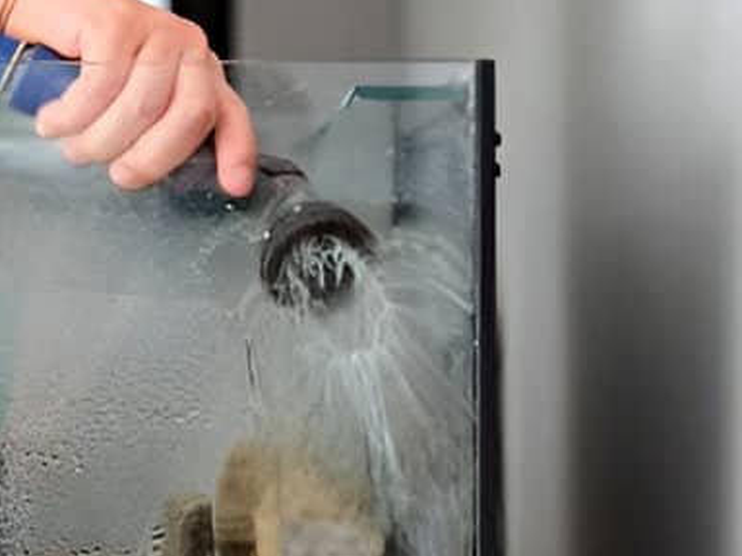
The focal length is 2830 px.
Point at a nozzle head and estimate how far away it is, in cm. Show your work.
Pixel: (312, 254)
Edge pixels: (268, 289), (359, 219)
Size in pixels = sqrt((359 - 268)^2 + (289 - 219)^2) = 115 px
True size ≈ 5.4 cm
Depth = focal length * true size / size in pixels = 2830 * 5.4 / 115 = 132.9 cm
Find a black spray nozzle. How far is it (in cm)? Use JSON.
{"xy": [279, 185], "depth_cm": 133.9}
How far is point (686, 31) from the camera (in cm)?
141.4
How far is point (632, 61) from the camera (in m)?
1.528
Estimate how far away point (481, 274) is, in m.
1.321
